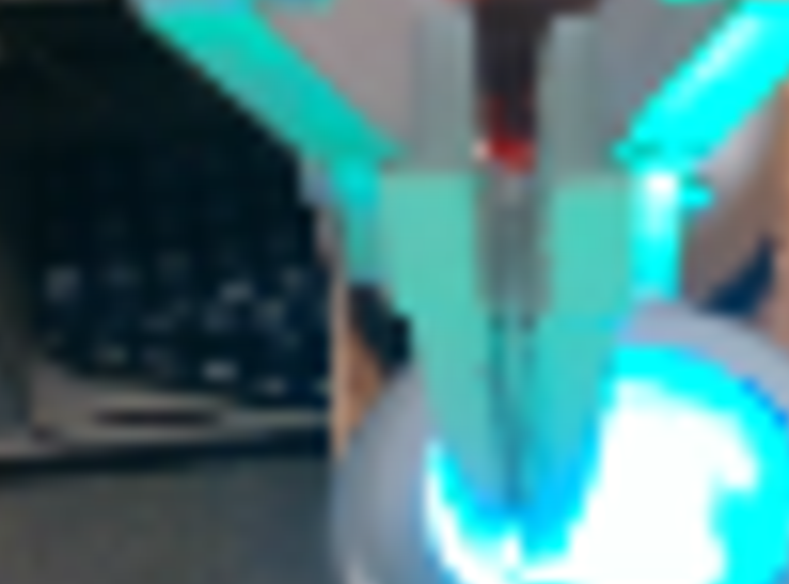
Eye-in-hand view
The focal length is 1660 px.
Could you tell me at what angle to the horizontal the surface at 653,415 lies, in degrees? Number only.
5

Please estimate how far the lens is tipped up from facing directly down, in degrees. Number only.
42

